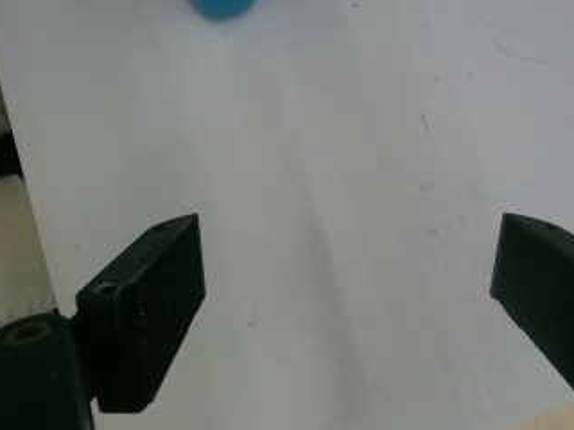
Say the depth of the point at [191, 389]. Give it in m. 0.219m.
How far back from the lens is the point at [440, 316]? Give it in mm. 220mm.
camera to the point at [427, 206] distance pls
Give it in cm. 22.8cm.
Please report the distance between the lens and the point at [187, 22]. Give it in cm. 24.7cm.
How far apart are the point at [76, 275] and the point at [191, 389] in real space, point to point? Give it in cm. 9.2cm.
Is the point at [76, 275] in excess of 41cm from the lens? No.
